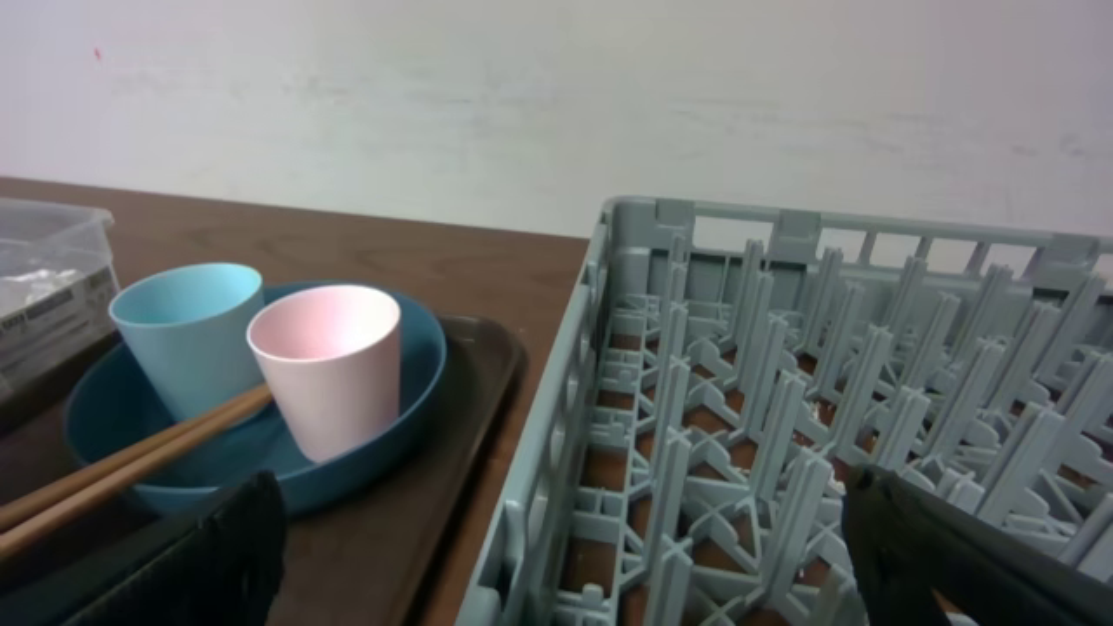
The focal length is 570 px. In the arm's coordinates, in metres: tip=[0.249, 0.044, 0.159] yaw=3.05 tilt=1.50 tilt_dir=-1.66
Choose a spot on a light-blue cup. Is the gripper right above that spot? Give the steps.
Light-blue cup: pixel (179, 345)
Where the gripper would land: below the image
Gap right in the image: about -0.194 m
Gap up in the image: about 0.179 m
Image right, in the arm's axes = (cos(yaw), sin(yaw)) = (cos(3.05), sin(3.05)) = (-0.996, 0.091)
Image up, in the arm's axes = (-sin(yaw), cos(yaw)) = (-0.091, -0.996)
Move = gap right * image right + gap up * image up = -0.194 * (-0.996, 0.091) + 0.179 * (-0.091, -0.996) = (0.177, -0.196) m
Target = tip + move = (0.249, 0.044) + (0.177, -0.196) = (0.426, -0.152) m
Length of the move = sqrt(0.177^2 + (-0.196)^2) = 0.264 m
Lined up (within 0.02 m)? 0.264 >= 0.02, so no
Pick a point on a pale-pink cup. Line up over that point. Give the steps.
Pale-pink cup: pixel (326, 332)
Where the gripper would land: below the image
Gap right in the image: about -0.131 m
Gap up in the image: about 0.212 m
Image right, in the arm's axes = (cos(yaw), sin(yaw)) = (cos(3.05), sin(3.05)) = (-0.996, 0.091)
Image up, in the arm's axes = (-sin(yaw), cos(yaw)) = (-0.091, -0.996)
Move = gap right * image right + gap up * image up = -0.131 * (-0.996, 0.091) + 0.212 * (-0.091, -0.996) = (0.111, -0.223) m
Target = tip + move = (0.249, 0.044) + (0.111, -0.223) = (0.360, -0.179) m
Length of the move = sqrt(0.111^2 + (-0.223)^2) = 0.249 m
Lined up before the move (within 0.02 m)? 0.249 >= 0.02, so no
